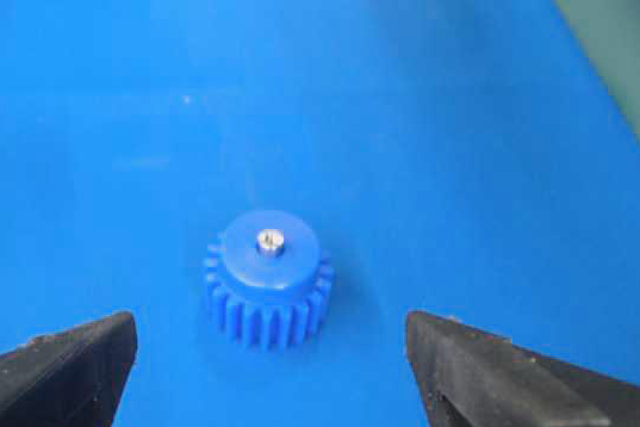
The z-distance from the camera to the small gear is 361 millimetres.
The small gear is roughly 63 millimetres across.
